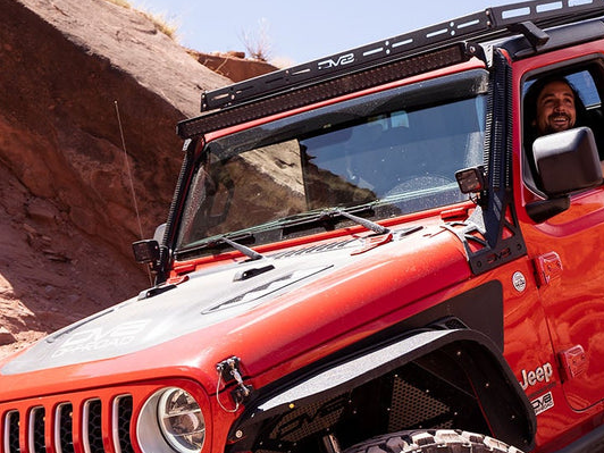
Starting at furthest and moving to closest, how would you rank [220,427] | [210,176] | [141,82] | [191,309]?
[141,82] → [210,176] → [191,309] → [220,427]

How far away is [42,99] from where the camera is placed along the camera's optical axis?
401 inches

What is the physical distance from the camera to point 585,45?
196 inches

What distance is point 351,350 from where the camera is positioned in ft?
12.2

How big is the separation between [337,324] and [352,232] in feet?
2.72

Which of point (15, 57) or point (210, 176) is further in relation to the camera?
point (15, 57)

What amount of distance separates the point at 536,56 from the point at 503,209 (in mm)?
793

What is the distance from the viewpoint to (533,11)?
16.0ft

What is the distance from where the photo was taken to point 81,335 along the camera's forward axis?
430 cm

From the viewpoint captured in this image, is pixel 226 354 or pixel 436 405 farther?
pixel 436 405

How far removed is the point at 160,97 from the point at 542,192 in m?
5.60

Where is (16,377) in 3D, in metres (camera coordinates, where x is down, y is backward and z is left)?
(0.51, -3.99, 0.94)

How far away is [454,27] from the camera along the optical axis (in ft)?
15.8

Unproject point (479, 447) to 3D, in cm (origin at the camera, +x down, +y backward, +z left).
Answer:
(70, -360, -56)

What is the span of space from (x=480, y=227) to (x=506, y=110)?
554 mm

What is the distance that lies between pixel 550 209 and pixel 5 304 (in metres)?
6.02

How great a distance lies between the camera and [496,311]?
13.7 ft

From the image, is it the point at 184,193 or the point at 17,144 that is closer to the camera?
the point at 184,193

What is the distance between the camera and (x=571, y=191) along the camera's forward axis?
426cm

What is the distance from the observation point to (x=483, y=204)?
4247mm

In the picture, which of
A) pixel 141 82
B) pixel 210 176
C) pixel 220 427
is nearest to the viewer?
pixel 220 427

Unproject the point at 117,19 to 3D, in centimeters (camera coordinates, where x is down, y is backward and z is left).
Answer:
(-187, -1093, 165)

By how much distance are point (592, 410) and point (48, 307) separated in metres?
6.08
